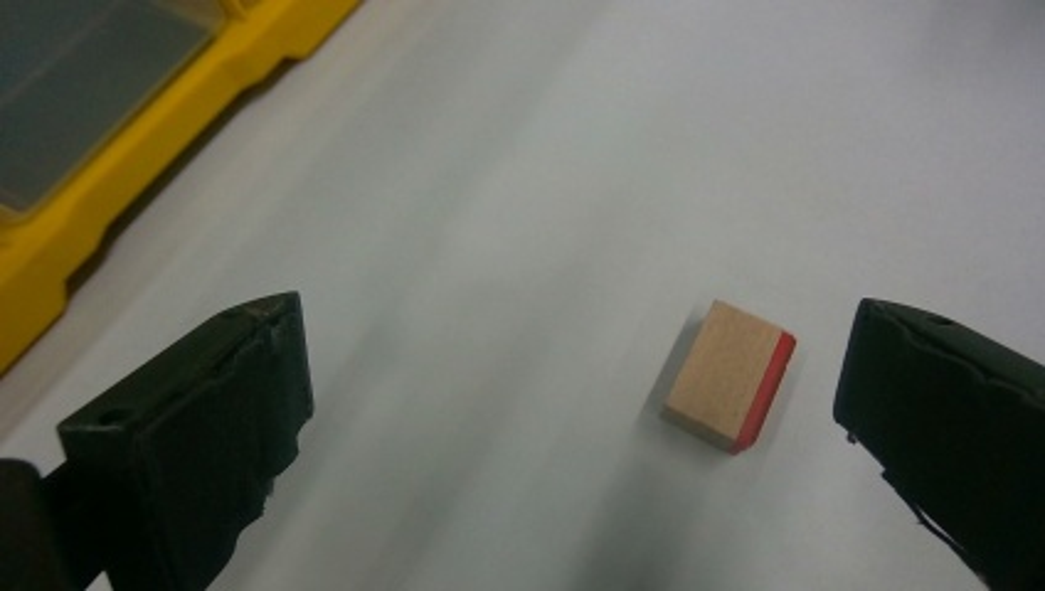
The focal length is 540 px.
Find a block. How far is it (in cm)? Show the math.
Position in the image: (728, 382)
Opposite edges: (703, 437), (757, 318)
Apparent size = sqrt((757 - 703)^2 + (437 - 318)^2) = 131 px
Actual size: about 3.6 cm
Distance = focal length * actual size / apparent size = 540 * 3.6 / 131 = 14.8 cm
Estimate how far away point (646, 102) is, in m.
0.208
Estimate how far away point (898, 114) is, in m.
0.192
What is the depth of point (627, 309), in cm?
17.2
